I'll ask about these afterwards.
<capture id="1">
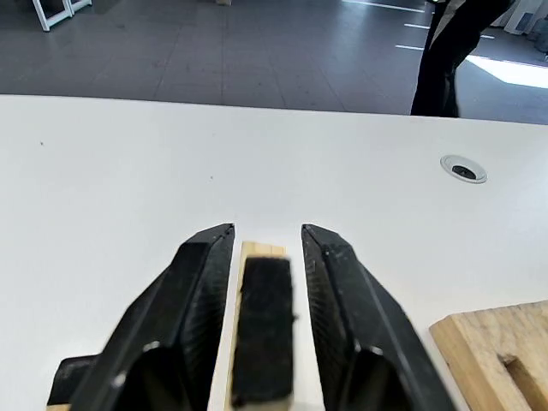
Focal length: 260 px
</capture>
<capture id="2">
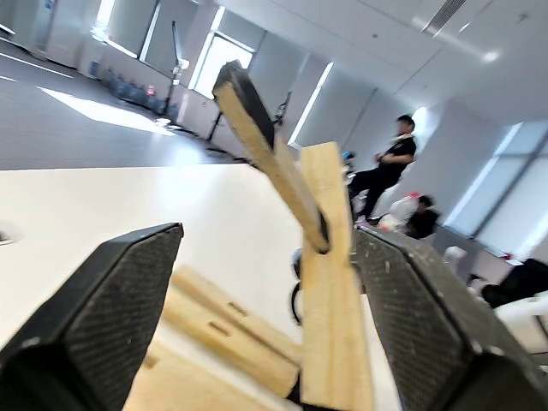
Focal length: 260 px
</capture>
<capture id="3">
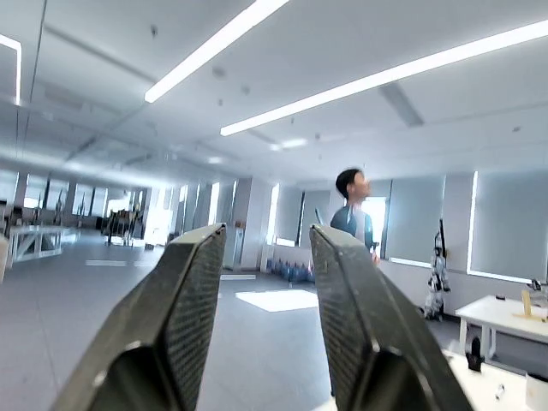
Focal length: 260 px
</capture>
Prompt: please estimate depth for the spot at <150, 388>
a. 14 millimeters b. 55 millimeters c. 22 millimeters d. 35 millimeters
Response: b. 55 millimeters

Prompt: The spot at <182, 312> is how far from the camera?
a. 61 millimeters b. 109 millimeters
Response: a. 61 millimeters

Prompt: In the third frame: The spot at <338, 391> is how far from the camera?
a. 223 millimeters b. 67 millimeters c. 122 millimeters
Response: b. 67 millimeters

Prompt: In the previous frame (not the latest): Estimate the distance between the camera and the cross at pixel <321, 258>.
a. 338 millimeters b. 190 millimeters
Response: b. 190 millimeters

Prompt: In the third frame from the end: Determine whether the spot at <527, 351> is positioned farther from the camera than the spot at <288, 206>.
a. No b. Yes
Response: a. No

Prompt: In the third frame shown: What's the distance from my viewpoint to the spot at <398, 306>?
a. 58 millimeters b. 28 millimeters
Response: a. 58 millimeters

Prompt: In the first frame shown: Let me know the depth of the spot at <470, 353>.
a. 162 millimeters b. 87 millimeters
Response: a. 162 millimeters

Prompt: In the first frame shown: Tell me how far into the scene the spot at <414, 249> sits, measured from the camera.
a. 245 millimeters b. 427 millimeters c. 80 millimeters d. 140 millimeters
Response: a. 245 millimeters

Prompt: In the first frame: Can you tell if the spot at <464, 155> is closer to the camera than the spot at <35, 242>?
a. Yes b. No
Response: b. No

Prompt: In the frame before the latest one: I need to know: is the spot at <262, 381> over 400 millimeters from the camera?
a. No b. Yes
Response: a. No

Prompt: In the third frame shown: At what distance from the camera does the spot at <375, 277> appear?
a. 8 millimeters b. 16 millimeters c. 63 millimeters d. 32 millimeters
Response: c. 63 millimeters

